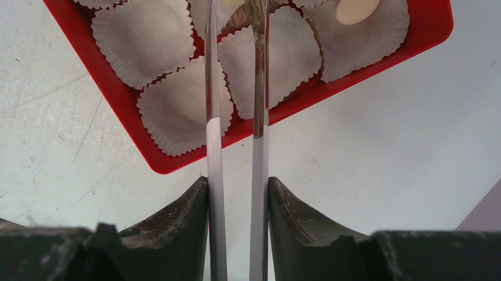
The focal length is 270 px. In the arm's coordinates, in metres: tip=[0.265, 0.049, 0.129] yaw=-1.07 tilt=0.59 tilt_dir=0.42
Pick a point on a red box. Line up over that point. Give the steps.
Red box: pixel (78, 15)
Going straight down, the gripper lands at: (233, 145)
Offset right in the picture ≈ -0.119 m
Offset up in the picture ≈ 0.102 m
Picture right, in the arm's axes = (cos(yaw), sin(yaw)) = (cos(-1.07), sin(-1.07)) = (0.480, -0.877)
Picture up, in the arm's axes = (-sin(yaw), cos(yaw)) = (0.877, 0.480)
Move = offset right × picture right + offset up × picture up = -0.119 × (0.480, -0.877) + 0.102 × (0.877, 0.480) = (0.032, 0.153) m
New position = tip + move = (0.265, 0.049) + (0.032, 0.153) = (0.297, 0.202) m
Length of the move = √(0.032² + 0.153²) = 0.156 m
Lined up to begin with (within 0.02 m)? 0.156 ≥ 0.02, so no
